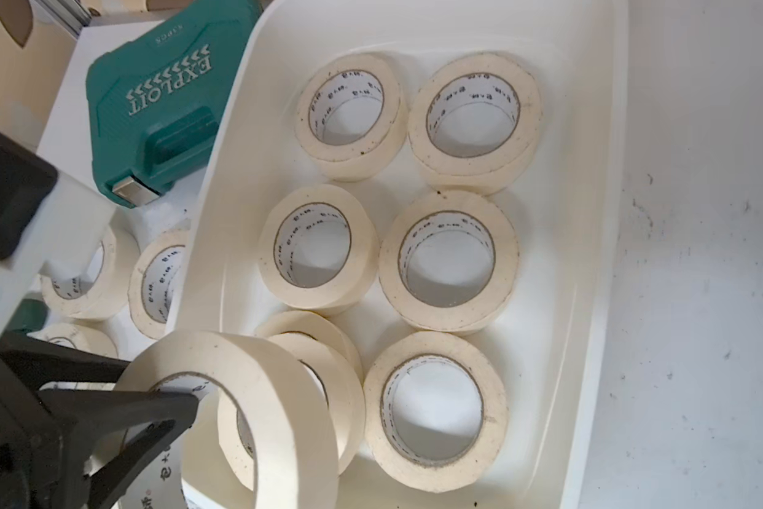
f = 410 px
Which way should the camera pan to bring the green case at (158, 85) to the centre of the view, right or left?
left
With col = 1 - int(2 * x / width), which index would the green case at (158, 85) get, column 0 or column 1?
column 1
